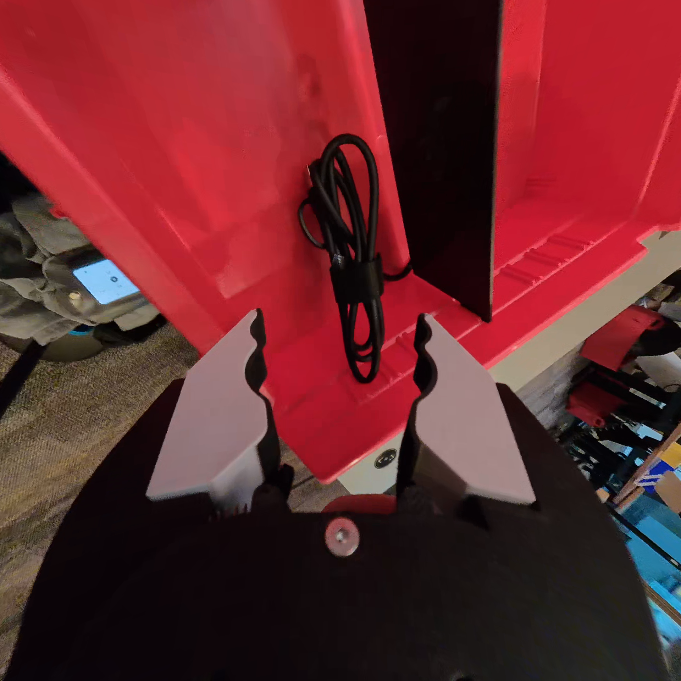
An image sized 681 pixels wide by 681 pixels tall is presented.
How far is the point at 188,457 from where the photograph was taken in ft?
0.218

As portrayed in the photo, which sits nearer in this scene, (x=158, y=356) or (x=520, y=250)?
(x=520, y=250)

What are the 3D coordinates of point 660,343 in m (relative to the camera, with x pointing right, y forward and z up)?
(2.251, 2.011, -0.024)

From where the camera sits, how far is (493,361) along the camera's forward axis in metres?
0.164

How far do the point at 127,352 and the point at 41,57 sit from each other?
89.3 cm

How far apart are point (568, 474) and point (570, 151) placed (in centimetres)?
24.9

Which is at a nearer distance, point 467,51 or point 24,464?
point 467,51

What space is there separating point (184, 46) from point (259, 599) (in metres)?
0.186

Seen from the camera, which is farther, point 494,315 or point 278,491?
point 494,315

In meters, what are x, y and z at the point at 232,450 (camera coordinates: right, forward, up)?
(-0.025, 0.068, -0.026)

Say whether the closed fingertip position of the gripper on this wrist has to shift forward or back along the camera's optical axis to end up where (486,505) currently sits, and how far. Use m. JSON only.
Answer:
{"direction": "back", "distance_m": 0.094}

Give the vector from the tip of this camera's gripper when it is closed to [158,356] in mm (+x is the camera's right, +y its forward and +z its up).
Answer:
(-555, 718, -65)

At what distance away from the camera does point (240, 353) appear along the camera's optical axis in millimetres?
100

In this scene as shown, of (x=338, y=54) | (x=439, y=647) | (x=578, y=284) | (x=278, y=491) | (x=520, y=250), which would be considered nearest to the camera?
(x=439, y=647)

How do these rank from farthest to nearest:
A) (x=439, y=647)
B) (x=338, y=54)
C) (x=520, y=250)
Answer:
(x=520, y=250), (x=338, y=54), (x=439, y=647)

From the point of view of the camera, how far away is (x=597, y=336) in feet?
7.179

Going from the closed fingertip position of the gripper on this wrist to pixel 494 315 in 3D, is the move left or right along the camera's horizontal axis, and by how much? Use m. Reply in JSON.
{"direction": "right", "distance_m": 0.097}

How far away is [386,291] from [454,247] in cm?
6.6

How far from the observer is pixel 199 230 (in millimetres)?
154

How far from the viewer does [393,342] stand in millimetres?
191

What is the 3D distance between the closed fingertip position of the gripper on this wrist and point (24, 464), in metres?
1.226

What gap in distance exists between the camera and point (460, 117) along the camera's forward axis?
11.9 cm

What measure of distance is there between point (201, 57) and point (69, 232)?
415 millimetres

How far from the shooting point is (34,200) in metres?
0.370

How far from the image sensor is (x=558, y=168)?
21.9cm

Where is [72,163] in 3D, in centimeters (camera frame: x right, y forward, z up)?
(-8.4, 9.0, 5.6)

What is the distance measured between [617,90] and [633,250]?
0.313 ft
